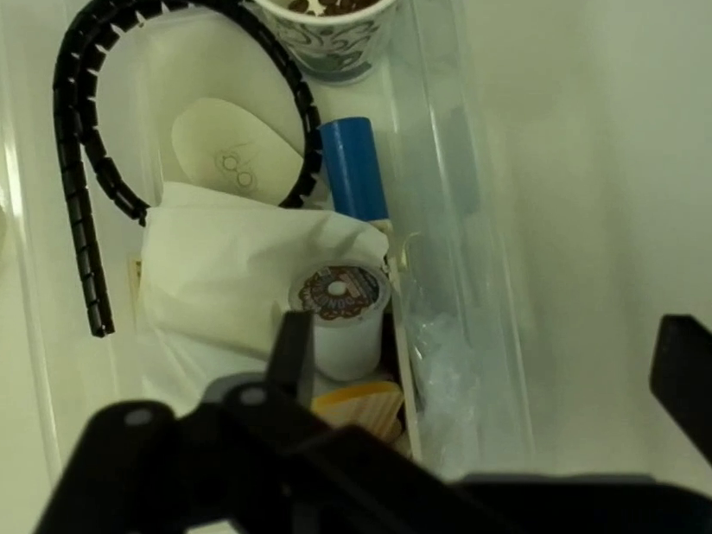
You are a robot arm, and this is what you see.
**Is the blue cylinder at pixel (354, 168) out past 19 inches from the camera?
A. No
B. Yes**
A

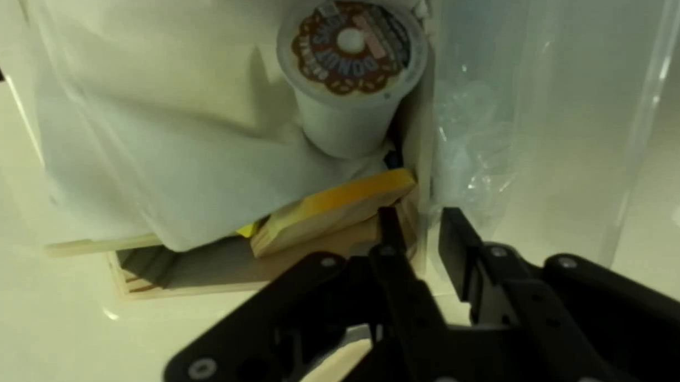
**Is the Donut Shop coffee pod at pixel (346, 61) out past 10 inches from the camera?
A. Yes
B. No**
B

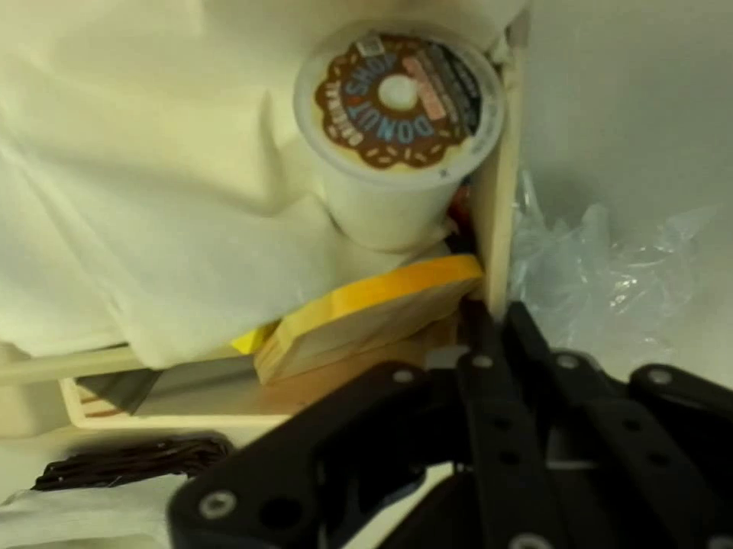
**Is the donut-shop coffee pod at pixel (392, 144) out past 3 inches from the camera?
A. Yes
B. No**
A

